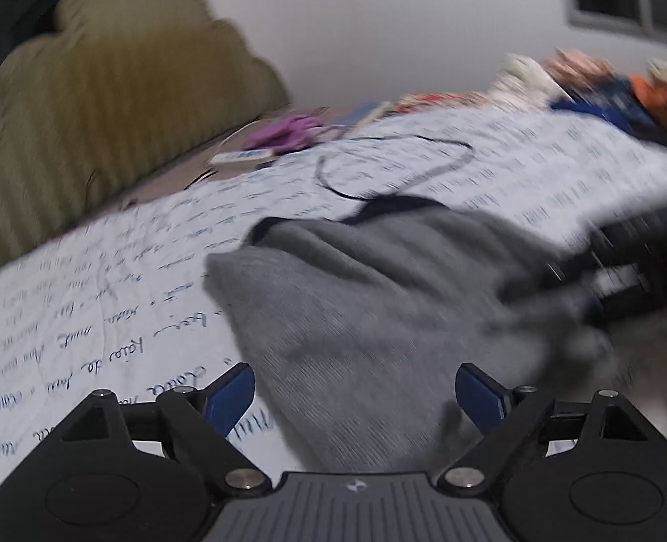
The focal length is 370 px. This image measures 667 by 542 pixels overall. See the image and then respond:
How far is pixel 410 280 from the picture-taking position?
0.838 feet

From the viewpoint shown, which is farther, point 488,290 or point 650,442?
point 488,290

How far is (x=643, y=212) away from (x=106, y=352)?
416 millimetres

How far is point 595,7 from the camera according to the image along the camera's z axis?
1.34 meters

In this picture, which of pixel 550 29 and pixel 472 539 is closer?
pixel 472 539

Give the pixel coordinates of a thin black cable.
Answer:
[348,194]

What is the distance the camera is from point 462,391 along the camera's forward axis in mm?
127

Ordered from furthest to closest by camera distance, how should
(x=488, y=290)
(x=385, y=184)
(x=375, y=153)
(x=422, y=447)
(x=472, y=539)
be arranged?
(x=375, y=153), (x=385, y=184), (x=488, y=290), (x=422, y=447), (x=472, y=539)

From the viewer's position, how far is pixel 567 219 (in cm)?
35.6

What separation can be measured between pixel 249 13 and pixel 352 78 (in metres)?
0.72

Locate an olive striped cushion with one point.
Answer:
[109, 95]

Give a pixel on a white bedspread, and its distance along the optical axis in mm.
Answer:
(109, 296), 375 mm

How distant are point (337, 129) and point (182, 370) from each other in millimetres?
884

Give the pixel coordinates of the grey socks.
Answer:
[360, 307]

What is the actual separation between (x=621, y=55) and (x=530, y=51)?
0.62 metres

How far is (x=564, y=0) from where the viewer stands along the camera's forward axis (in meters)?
1.39

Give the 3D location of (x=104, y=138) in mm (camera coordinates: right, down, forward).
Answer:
(-698, -402, 931)

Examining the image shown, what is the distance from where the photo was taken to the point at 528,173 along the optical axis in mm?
483

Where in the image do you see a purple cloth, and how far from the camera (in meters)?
(289, 130), 1.009 meters

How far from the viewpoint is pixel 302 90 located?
7.001 feet

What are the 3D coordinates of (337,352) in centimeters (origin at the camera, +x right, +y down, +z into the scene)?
(0.2, 4.8, 21.7)

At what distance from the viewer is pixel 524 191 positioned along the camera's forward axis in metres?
0.43
